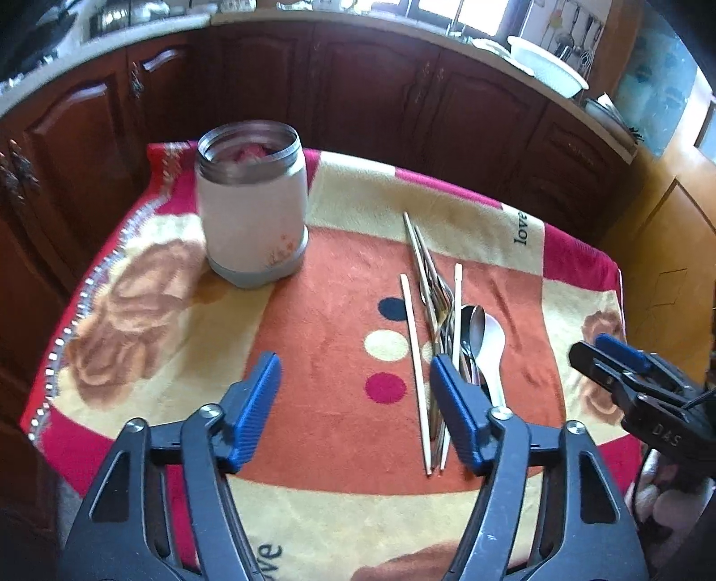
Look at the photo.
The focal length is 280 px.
Need to know the nearer one: the spot at x=453, y=491 or the spot at x=230, y=297.
Answer: The spot at x=453, y=491
How much depth separates the spot at x=124, y=376 from the spot at x=505, y=98?
Answer: 0.470 meters
If I drew a straight line from the spot at x=226, y=154 to the spot at x=505, y=98, how long would it be?
Answer: 0.917 meters
